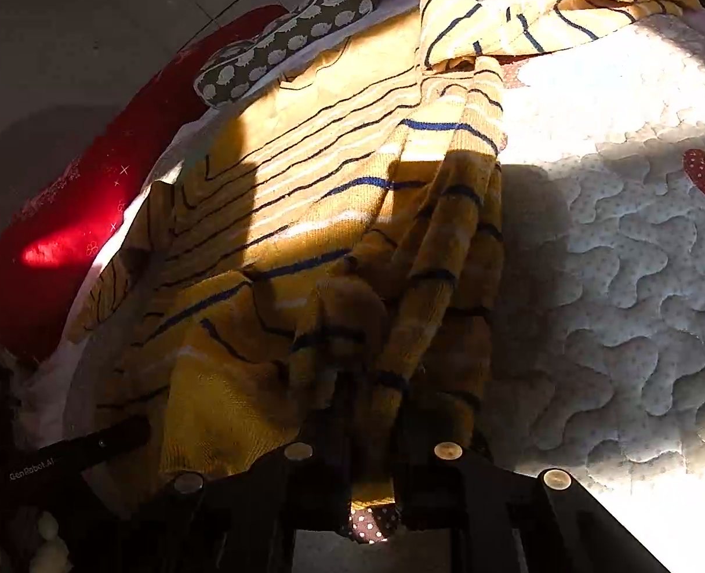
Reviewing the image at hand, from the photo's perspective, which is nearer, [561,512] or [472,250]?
[561,512]

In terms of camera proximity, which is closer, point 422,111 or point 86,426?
point 422,111

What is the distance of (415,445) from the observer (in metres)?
0.08

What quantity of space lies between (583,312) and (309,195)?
0.667 feet

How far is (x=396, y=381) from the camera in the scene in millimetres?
100

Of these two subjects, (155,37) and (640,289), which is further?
(155,37)

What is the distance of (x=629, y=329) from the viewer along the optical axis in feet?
0.35

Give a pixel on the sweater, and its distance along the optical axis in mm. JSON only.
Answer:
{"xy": [313, 178], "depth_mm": 270}

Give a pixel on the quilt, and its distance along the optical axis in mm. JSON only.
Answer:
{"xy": [661, 295], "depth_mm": 102}

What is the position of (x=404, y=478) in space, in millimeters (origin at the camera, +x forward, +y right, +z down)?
(71, 11, 43)

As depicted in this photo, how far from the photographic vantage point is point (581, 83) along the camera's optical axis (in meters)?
0.17

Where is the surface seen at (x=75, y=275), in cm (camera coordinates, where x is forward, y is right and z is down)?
(63.9, -64.3, -2.6)

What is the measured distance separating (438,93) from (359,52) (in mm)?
203

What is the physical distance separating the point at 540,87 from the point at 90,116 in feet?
6.62

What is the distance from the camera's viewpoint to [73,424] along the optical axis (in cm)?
33.7

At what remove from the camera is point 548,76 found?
19.3 cm

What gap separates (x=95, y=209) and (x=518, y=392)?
0.85 m

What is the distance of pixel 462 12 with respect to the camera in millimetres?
241

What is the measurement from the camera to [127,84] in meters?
1.52
